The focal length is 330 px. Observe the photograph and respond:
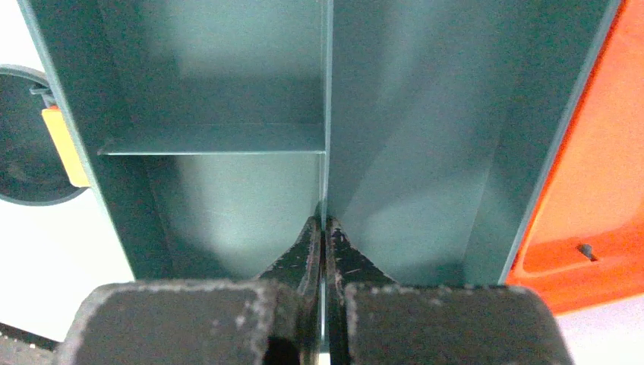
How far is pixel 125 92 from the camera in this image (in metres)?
0.128

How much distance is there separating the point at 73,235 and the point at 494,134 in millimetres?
322

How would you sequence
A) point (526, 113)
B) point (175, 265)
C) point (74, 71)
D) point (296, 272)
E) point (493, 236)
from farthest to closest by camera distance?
point (175, 265), point (493, 236), point (526, 113), point (74, 71), point (296, 272)

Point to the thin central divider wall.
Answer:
(326, 91)

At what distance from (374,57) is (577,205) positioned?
25.9cm

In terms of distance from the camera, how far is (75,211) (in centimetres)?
26.1

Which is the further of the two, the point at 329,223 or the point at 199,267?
the point at 199,267

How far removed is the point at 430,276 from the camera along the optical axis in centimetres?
18.6

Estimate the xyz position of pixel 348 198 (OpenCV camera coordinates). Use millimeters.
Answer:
(11, 7, 156)

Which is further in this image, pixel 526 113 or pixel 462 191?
pixel 462 191

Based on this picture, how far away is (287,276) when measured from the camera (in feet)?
0.260

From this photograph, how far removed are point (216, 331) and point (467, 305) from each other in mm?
24

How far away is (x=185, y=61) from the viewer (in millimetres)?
124

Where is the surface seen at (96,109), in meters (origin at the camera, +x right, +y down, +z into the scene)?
(-0.081, -0.026, 0.115)

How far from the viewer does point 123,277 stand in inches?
11.84

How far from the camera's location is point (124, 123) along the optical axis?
0.425 ft

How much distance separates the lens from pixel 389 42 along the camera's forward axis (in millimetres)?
122

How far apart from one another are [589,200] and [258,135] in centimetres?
29.5
